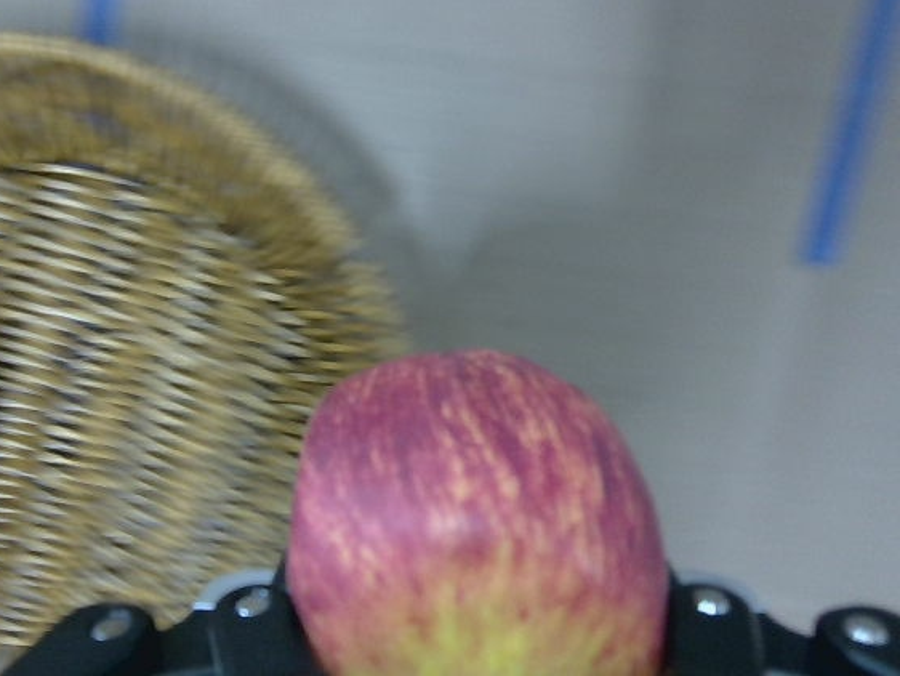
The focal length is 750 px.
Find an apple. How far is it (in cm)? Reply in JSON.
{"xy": [474, 523], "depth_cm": 10.5}
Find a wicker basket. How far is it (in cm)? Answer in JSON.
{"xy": [133, 284], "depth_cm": 26.2}
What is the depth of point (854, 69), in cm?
23.7
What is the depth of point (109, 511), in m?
0.281
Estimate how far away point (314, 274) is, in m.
0.249
